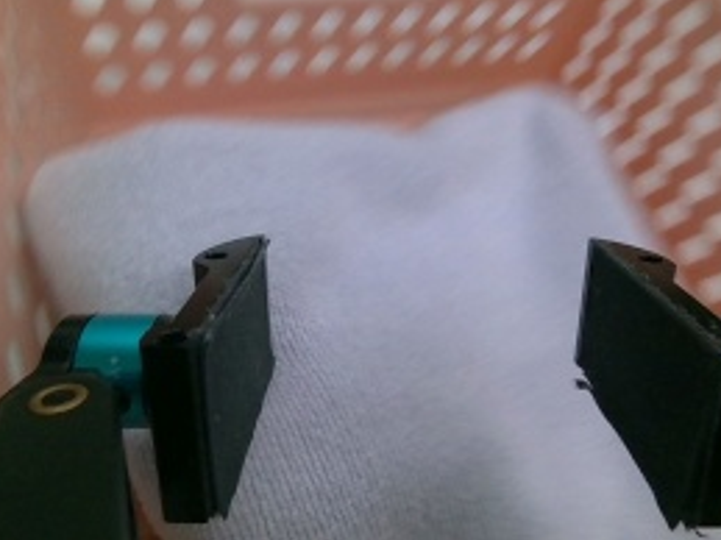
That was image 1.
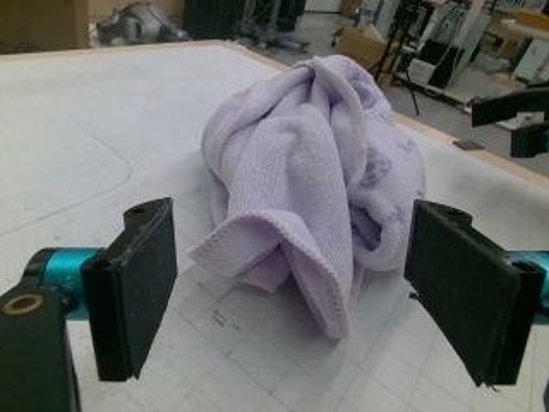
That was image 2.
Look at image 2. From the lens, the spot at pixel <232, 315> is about 18.1 cm away.
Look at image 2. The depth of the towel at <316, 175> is 18.8 cm.
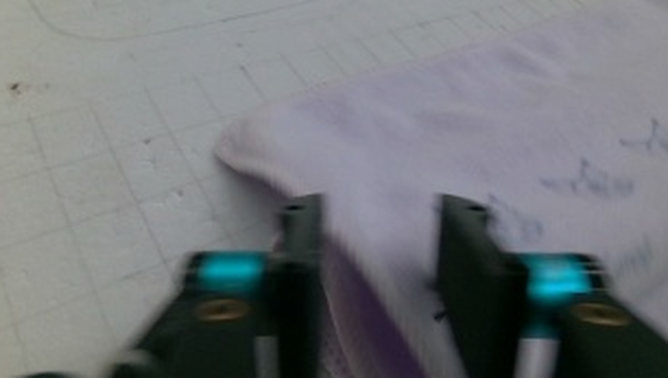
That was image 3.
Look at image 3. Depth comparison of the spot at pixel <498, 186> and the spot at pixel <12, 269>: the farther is the spot at pixel <498, 186>.
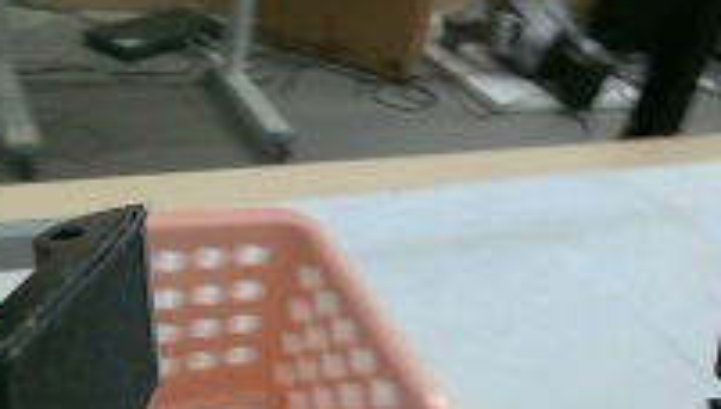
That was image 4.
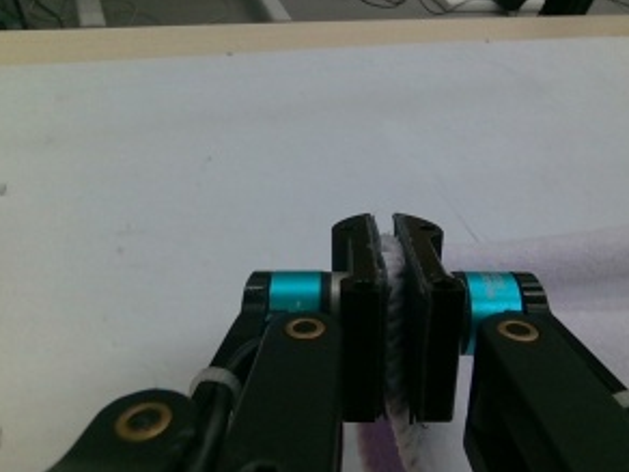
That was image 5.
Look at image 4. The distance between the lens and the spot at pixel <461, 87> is 250.3 cm.
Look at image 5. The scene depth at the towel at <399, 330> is 9.0 cm.
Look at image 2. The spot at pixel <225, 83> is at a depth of 44.5 cm.
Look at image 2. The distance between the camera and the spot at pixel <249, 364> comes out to 16.2 cm.
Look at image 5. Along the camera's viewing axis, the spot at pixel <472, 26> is 41.3 cm out.
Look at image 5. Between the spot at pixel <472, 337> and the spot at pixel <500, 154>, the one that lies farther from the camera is the spot at pixel <500, 154>.
